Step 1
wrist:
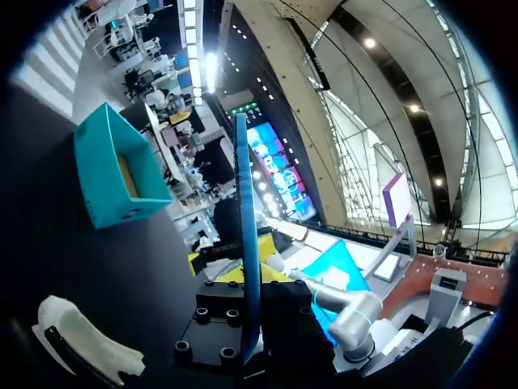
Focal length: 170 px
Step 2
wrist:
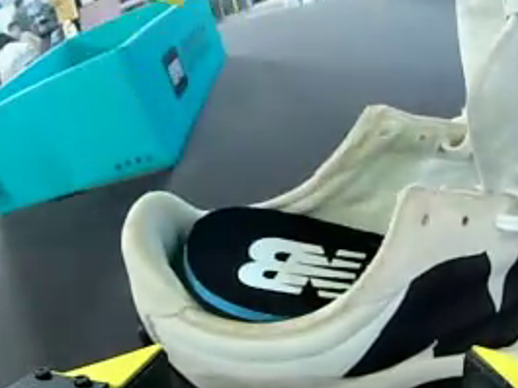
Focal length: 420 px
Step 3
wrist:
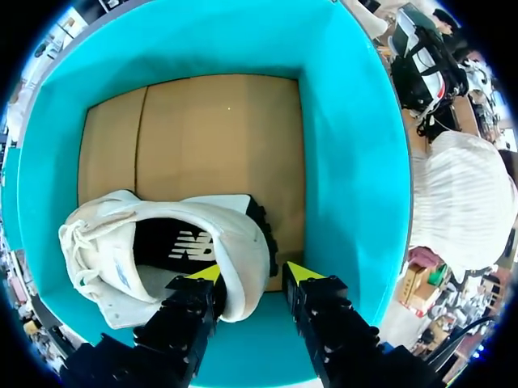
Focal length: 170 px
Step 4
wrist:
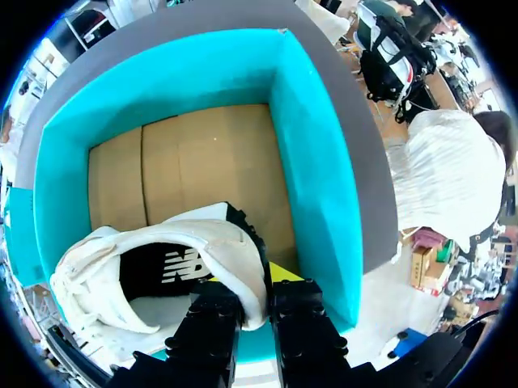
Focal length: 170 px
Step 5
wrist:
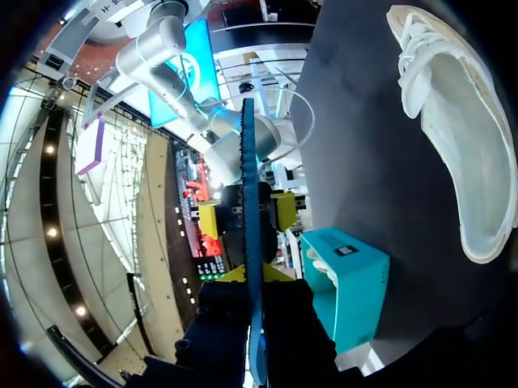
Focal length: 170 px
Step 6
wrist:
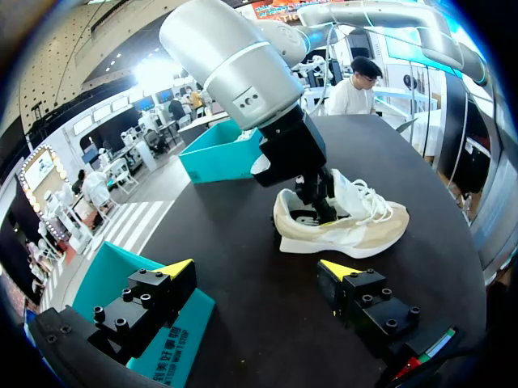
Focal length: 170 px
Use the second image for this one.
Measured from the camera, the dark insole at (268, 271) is 16 centimetres away.
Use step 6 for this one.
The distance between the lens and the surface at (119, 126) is 412 centimetres.
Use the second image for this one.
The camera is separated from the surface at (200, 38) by 58 centimetres.
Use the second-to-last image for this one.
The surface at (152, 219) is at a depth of 472 centimetres.
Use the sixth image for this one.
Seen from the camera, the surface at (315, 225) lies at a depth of 31 centimetres.
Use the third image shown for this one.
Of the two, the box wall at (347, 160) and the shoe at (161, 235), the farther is the shoe.
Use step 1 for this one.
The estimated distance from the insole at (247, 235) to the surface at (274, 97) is 713 centimetres.
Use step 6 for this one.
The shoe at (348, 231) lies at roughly 26 centimetres from the camera.
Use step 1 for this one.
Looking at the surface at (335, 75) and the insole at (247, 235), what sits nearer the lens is the insole at (247, 235).
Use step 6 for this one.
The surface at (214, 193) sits 58 centimetres from the camera.
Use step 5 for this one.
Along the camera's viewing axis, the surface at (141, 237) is 420 centimetres out.
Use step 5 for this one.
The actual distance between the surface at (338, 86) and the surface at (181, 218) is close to 662 centimetres.
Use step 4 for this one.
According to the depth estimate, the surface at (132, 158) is 22 centimetres from the camera.
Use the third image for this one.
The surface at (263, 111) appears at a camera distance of 19 centimetres.
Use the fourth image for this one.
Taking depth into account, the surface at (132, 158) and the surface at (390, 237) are 49 centimetres apart.
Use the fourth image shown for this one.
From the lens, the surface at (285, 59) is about 14 centimetres away.
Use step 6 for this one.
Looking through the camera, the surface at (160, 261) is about 40 centimetres away.
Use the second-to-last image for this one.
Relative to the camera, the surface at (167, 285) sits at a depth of 454 centimetres.
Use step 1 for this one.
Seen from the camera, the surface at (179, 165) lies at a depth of 274 centimetres.
